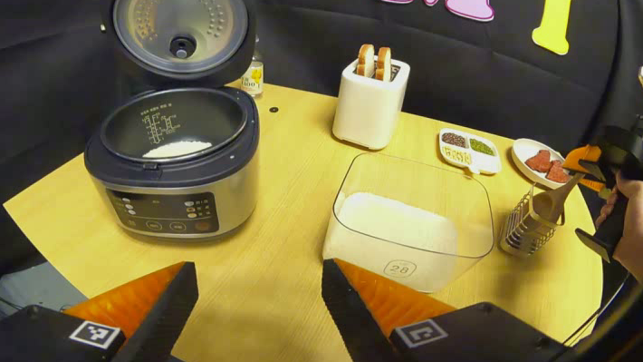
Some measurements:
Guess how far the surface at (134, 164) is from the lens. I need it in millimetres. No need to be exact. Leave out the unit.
264
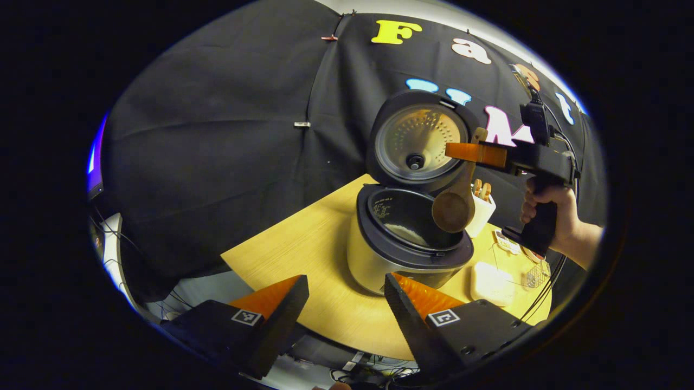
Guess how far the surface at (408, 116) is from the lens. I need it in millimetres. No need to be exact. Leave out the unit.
276
